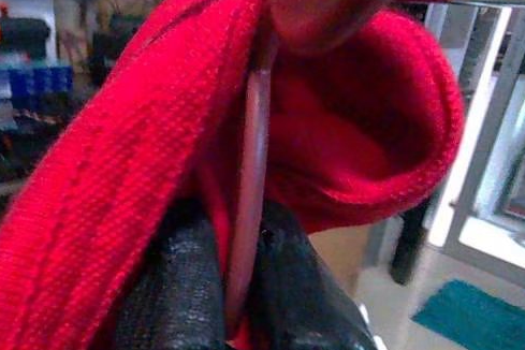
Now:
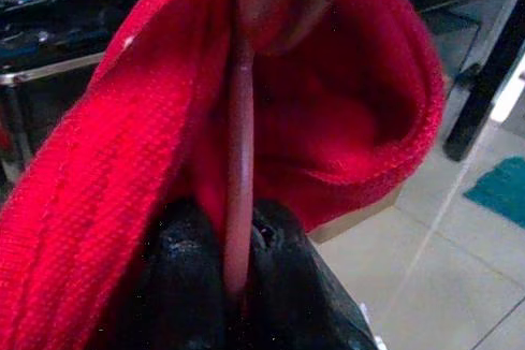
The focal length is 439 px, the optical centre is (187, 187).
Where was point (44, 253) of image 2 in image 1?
moved
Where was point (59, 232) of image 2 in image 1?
moved
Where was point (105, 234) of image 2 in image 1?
moved
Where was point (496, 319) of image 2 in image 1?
out of view
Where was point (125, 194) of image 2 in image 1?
moved
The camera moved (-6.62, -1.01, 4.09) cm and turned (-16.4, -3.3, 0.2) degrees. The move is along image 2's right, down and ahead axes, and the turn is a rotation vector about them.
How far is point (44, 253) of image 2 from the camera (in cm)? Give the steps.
Same point in image 1: it moved, so can't triangulate
Depth: about 6.3 cm
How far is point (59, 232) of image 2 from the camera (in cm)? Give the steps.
Same point in image 1: it moved, so can't triangulate
Depth: about 6.3 cm
